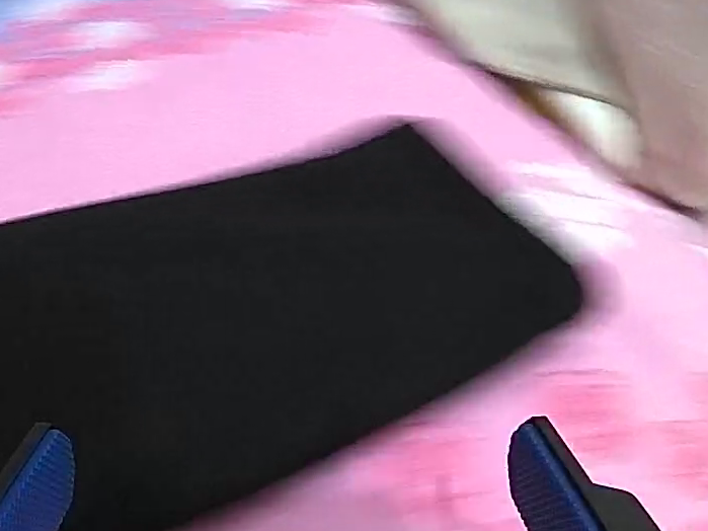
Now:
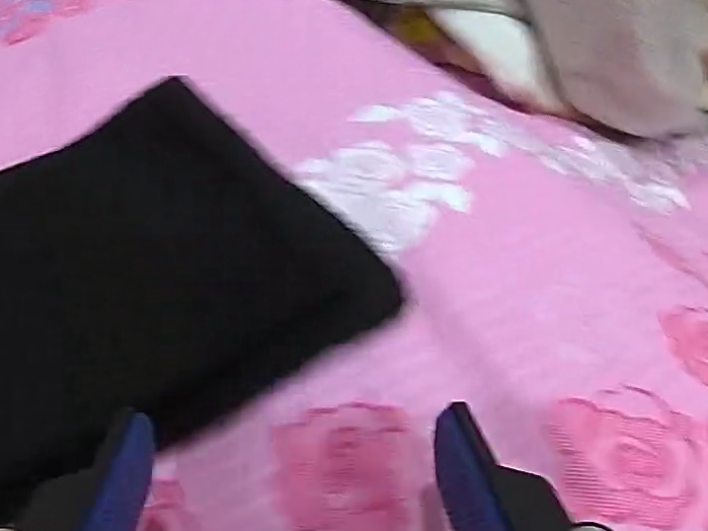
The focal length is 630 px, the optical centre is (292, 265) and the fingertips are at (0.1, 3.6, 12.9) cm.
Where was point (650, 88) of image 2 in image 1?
[706, 173]
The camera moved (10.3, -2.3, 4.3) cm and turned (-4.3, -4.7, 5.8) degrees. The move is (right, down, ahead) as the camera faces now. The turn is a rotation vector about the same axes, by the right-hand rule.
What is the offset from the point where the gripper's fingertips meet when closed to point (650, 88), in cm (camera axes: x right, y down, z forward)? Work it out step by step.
Same point in image 1: (706, 173)
Lens distortion: too large to triangulate
Estimated depth ≈ 23.7 cm
Right of the camera ≈ 15.8 cm
Down from the camera ≈ -7.8 cm
From the fingertips = (right, down, depth) - fingertips = (15.8, -7.8, 23.7) - (0.1, 3.6, 12.9) = (15.7, -11.4, 10.8) cm
Between the fingers? no
